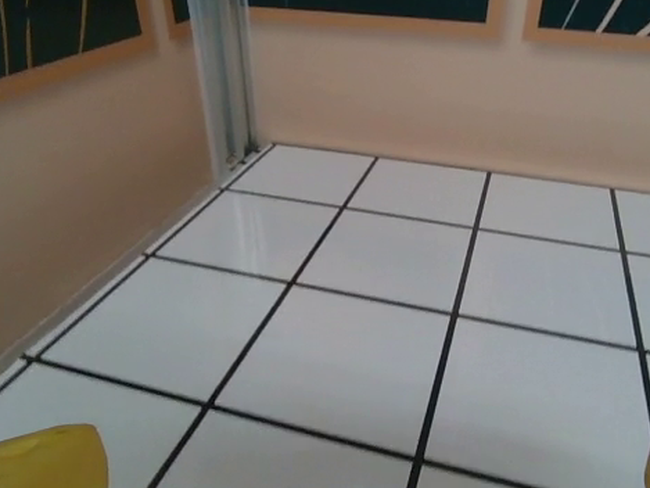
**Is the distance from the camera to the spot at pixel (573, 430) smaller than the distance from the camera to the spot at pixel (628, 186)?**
yep

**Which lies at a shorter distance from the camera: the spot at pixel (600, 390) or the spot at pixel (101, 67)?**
the spot at pixel (600, 390)

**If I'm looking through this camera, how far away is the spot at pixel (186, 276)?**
about 13.6 inches

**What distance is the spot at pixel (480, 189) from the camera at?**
about 17.2 inches

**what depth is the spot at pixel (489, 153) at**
about 19.3 inches

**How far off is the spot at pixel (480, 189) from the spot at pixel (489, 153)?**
about 2.8 inches

